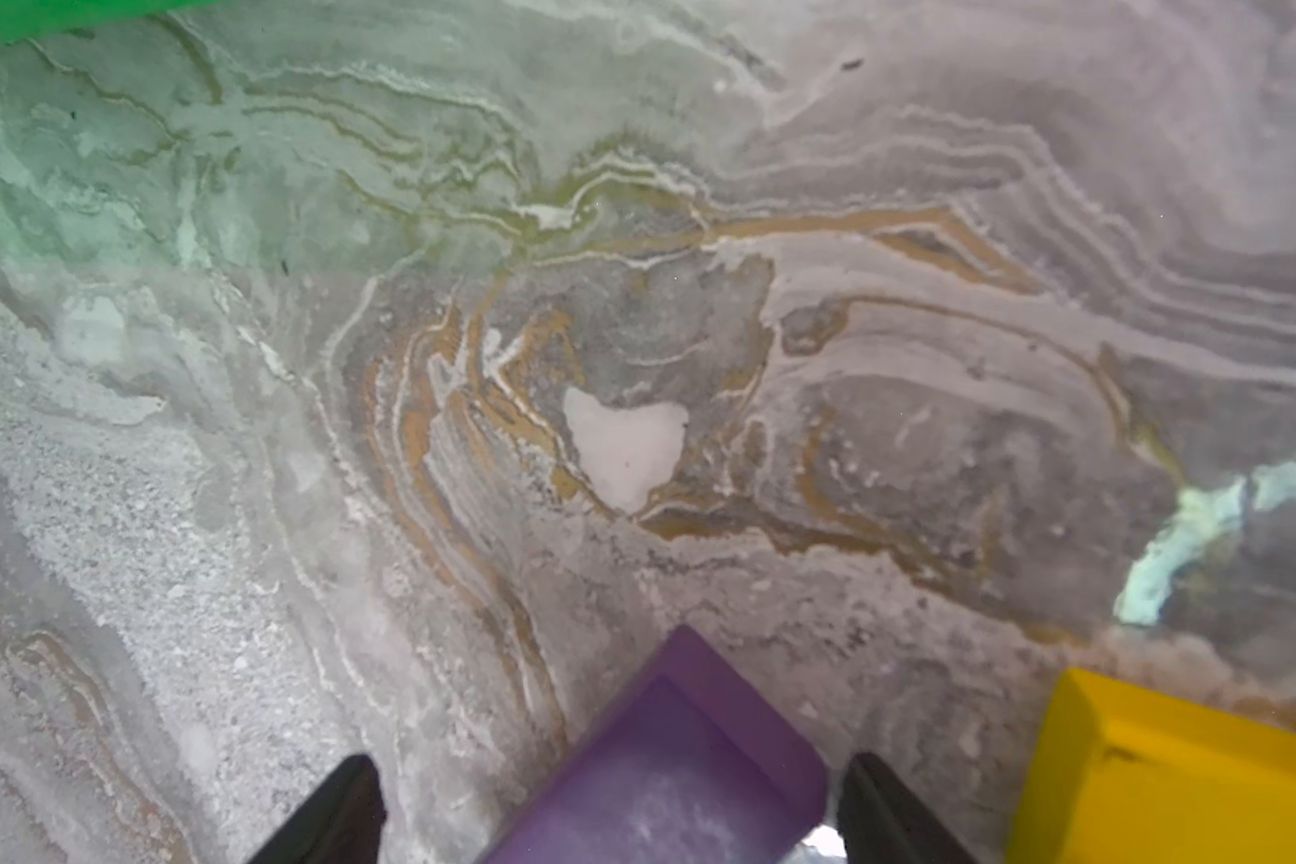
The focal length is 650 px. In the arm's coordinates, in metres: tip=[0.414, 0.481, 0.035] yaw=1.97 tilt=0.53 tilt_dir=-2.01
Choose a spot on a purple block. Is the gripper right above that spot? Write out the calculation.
Purple block: pixel (645, 849)
Where the gripper would land: (608, 793)
Offset right in the picture ≈ 0.006 m
Offset up in the picture ≈ -0.007 m
Picture right, in the arm's axes = (cos(yaw), sin(yaw)) = (cos(1.97), sin(1.97)) = (-0.389, 0.921)
Picture up, in the arm's axes = (-sin(yaw), cos(yaw)) = (-0.921, -0.389)
Move = offset right * picture right + offset up * picture up = 0.006 * (-0.389, 0.921) + (-0.007) * (-0.921, -0.389) = (0.004, 0.008) m
Target = tip + move = (0.414, 0.481) + (0.004, 0.008) = (0.418, 0.489) m
Distance to move = sqrt(0.004^2 + 0.008^2) = 0.009 m
Lined up (within 0.02 m)? 0.009 < 0.02, so yes
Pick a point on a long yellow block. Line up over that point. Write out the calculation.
Long yellow block: pixel (1258, 838)
Where the gripper would land: (608, 793)
Offset right in the picture ≈ 0.074 m
Offset up in the picture ≈ 0.012 m (measured in the arm's xy plane; from this camera angle, the point appears below the landing spot)
Picture right, in the arm's axes = (cos(yaw), sin(yaw)) = (cos(1.97), sin(1.97)) = (-0.389, 0.921)
Picture up, in the arm's axes = (-sin(yaw), cos(yaw)) = (-0.921, -0.389)
Move = offset right * picture right + offset up * picture up = 0.074 * (-0.389, 0.921) + 0.012 * (-0.921, -0.389) = (-0.040, 0.063) m
Target = tip + move = (0.414, 0.481) + (-0.040, 0.063) = (0.374, 0.544) m
Distance to move = sqrt((-0.040)^2 + 0.063^2) = 0.075 m
Lined up to begin with (within 0.02 m)? 0.075 >= 0.02, so no
